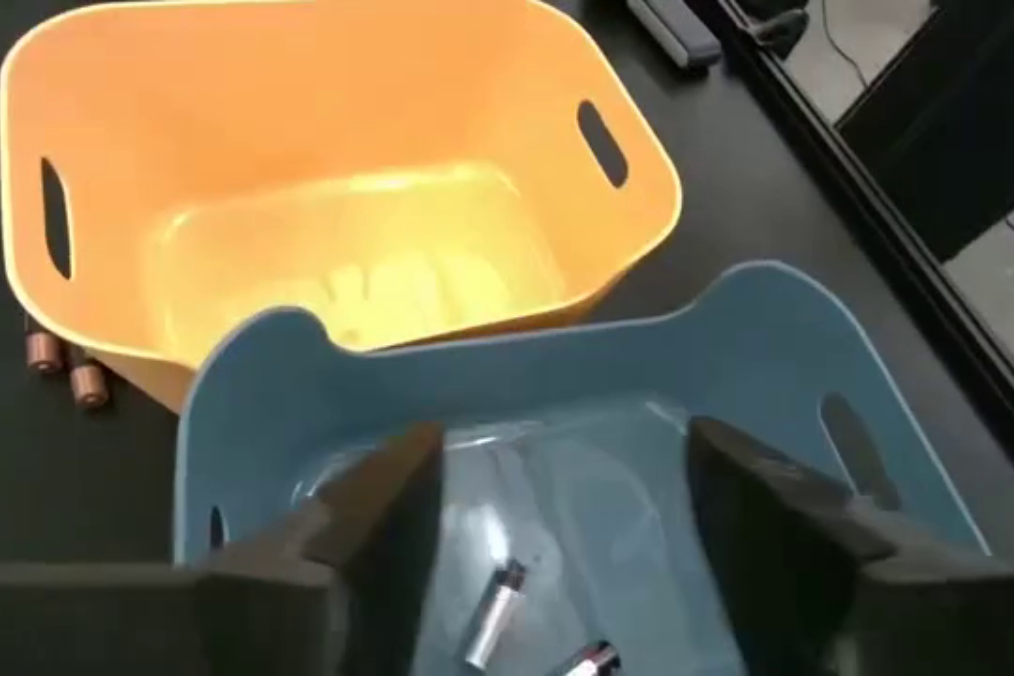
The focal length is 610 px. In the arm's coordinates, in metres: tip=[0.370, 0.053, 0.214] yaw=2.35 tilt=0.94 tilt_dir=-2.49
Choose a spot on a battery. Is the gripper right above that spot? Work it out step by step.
Battery: at (502, 598)
Spot straight below the gripper: (446, 624)
Gap right in the image ≈ 0.027 m
Gap up in the image ≈ 0.011 m
Image right, in the arm's axes = (cos(yaw), sin(yaw)) = (cos(2.35), sin(2.35)) = (-0.703, 0.711)
Image up, in the arm's axes = (-sin(yaw), cos(yaw)) = (-0.711, -0.703)
Move = gap right × image right + gap up × image up = 0.027 × (-0.703, 0.711) + 0.011 × (-0.711, -0.703) = (-0.027, 0.011) m
Target = tip + move = (0.370, 0.053) + (-0.027, 0.011) = (0.343, 0.064) m
Distance to move = √((-0.027)² + 0.011²) = 0.029 m
Lined up (within 0.02 m)? 0.029 ≥ 0.02, so no
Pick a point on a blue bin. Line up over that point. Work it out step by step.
Blue bin: at (564, 404)
Spot straight below the gripper: (446, 624)
Gap right in the image ≈ 0.062 m
Gap up in the image ≈ 0.116 m
Image right, in the arm's axes = (cos(yaw), sin(yaw)) = (cos(2.35), sin(2.35)) = (-0.703, 0.711)
Image up, in the arm's axes = (-sin(yaw), cos(yaw)) = (-0.711, -0.703)
Move = gap right × image right + gap up × image up = 0.062 × (-0.703, 0.711) + 0.116 × (-0.711, -0.703) = (-0.126, -0.037) m
Target = tip + move = (0.370, 0.053) + (-0.126, -0.037) = (0.244, 0.016) m
Distance to move = √((-0.126)² + (-0.037)²) = 0.131 m
Lined up before moving (within 0.02 m)? 0.131 ≥ 0.02, so no
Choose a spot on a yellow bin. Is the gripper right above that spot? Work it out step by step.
Yellow bin: at (380, 162)
Spot straight below the gripper: (446, 624)
Gap right in the image ≈ -0.060 m
Gap up in the image ≈ 0.282 m
Image right, in the arm's axes = (cos(yaw), sin(yaw)) = (cos(2.35), sin(2.35)) = (-0.703, 0.711)
Image up, in the arm's axes = (-sin(yaw), cos(yaw)) = (-0.711, -0.703)
Move = gap right × image right + gap up × image up = -0.060 × (-0.703, 0.711) + 0.282 × (-0.711, -0.703) = (-0.158, -0.241) m
Target = tip + move = (0.370, 0.053) + (-0.158, -0.241) = (0.212, -0.188) m
Distance to move = √((-0.158)² + (-0.241)²) = 0.288 m
Lined up (within 0.02 m)? 0.288 ≥ 0.02, so no
